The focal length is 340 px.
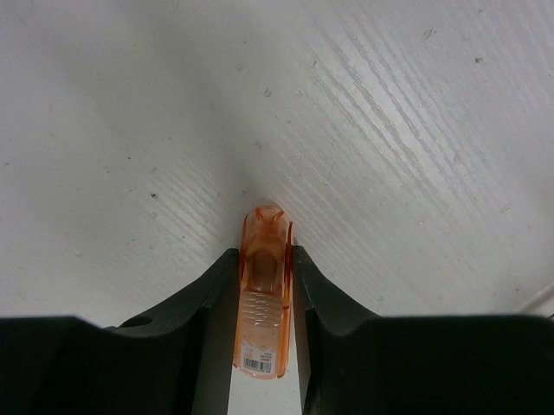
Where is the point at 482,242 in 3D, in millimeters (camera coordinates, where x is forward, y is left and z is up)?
(152, -91, -15)

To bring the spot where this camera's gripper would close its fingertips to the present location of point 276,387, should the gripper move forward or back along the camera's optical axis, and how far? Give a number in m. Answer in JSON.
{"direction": "forward", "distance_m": 0.033}

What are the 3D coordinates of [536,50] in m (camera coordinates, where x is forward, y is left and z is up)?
(0.123, -0.094, 0.058)

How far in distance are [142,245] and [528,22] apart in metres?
0.172

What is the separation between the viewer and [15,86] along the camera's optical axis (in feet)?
0.408

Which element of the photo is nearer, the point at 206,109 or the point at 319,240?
the point at 206,109

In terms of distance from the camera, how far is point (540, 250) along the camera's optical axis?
0.154 metres

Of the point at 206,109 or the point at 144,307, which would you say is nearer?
the point at 206,109

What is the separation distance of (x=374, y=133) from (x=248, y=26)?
2.40 inches

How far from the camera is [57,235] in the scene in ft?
0.481

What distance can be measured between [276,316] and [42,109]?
123mm

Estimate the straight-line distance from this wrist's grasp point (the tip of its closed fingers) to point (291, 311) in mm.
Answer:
30

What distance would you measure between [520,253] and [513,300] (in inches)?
1.03

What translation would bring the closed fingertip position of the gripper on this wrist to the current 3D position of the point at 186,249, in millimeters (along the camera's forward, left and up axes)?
(1, 35, 2)

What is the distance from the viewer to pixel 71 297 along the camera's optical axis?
158mm

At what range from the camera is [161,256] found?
0.151 m

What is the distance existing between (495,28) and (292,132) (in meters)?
0.081

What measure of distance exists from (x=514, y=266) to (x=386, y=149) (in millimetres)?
87

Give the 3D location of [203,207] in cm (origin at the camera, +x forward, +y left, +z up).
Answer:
(14.3, 3.1, 0.1)

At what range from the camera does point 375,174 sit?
0.458ft

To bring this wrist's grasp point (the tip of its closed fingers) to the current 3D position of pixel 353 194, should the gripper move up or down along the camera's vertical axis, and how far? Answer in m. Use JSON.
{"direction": "up", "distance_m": 0.026}

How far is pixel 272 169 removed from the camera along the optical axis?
0.138 m

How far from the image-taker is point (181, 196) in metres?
0.141

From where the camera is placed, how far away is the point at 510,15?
0.119m

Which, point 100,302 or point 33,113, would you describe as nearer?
point 33,113
